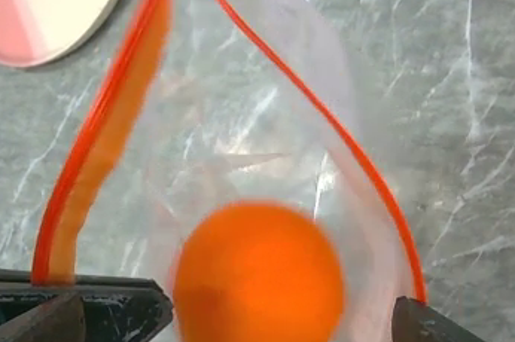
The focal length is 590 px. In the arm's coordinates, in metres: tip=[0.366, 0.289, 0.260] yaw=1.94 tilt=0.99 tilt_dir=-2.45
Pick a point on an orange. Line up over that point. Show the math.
Orange: pixel (259, 293)
Spot straight below the gripper: (422, 283)
Gap right in the image ≈ -0.026 m
Gap up in the image ≈ 0.002 m
Image right, in the arm's axes = (cos(yaw), sin(yaw)) = (cos(1.94), sin(1.94)) = (-0.361, 0.933)
Image up, in the arm's axes = (-sin(yaw), cos(yaw)) = (-0.933, -0.361)
Move = gap right · image right + gap up · image up = -0.026 · (-0.361, 0.933) + 0.002 · (-0.933, -0.361) = (0.008, -0.025) m
New position = tip + move = (0.366, 0.289) + (0.008, -0.025) = (0.374, 0.264) m
Length of the move = √(0.008² + (-0.025)²) = 0.026 m
Lined up before moving (within 0.02 m)? 0.026 ≥ 0.02, so no
